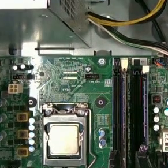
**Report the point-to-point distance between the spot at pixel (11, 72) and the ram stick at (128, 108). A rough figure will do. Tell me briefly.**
My estimate is 5 inches.

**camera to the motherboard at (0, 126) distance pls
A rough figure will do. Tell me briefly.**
The depth is 10 inches.

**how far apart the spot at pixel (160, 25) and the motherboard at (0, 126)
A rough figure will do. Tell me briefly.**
Around 8 inches, point to point.

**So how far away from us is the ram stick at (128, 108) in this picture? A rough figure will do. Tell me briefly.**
9 inches or so.

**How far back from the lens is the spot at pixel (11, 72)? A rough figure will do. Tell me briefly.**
10 inches or so.

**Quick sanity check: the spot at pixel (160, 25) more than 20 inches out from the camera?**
no

